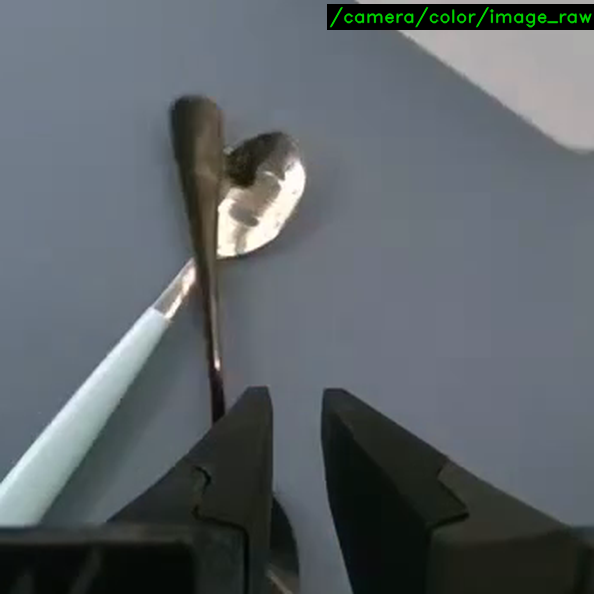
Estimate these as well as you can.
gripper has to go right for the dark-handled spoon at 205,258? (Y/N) N
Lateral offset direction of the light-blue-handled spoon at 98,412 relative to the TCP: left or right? Left, no doubt.
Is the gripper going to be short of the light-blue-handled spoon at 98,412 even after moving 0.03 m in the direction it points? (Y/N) Y
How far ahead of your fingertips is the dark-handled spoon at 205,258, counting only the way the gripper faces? 0.077 m.
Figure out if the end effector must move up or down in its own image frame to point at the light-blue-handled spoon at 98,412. Down from the camera's view.
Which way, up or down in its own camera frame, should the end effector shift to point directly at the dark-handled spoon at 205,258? It's up.
